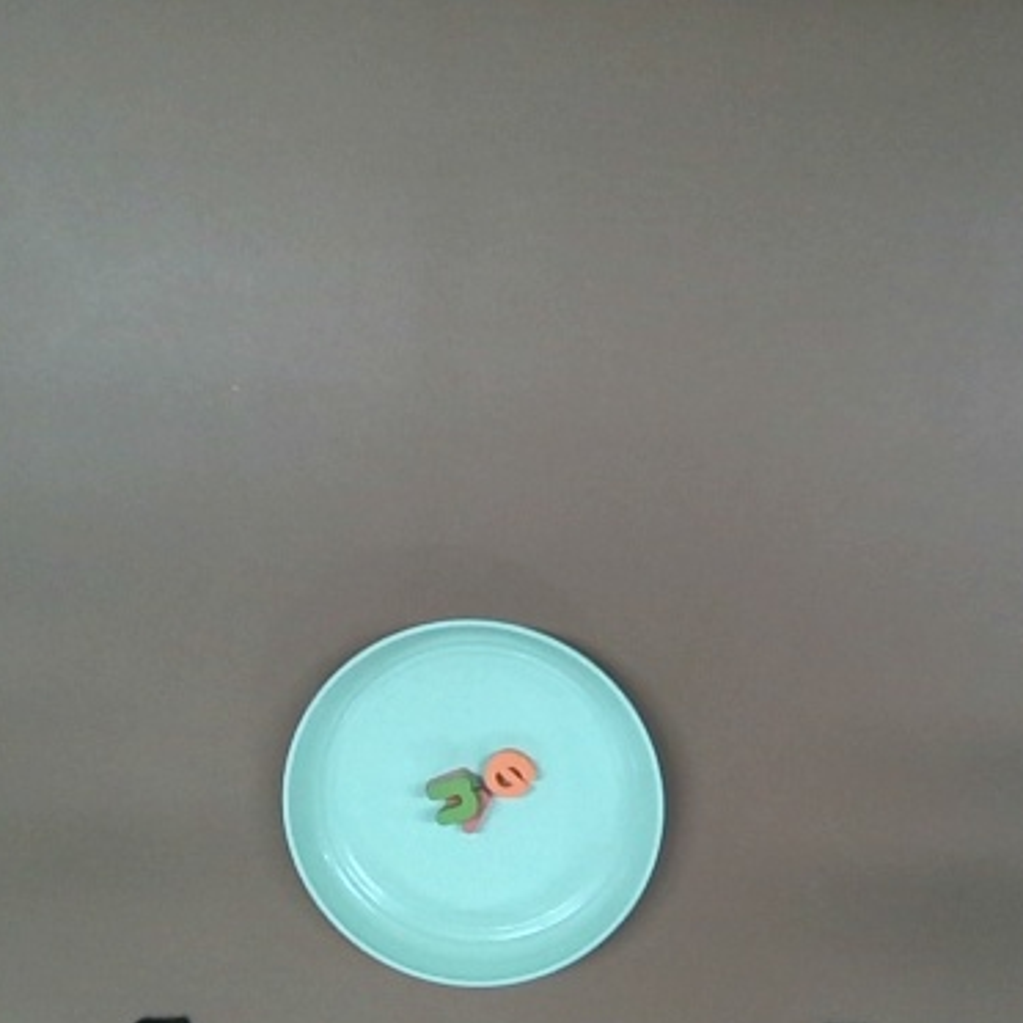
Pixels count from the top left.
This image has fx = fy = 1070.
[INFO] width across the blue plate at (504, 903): 19.8 centimeters
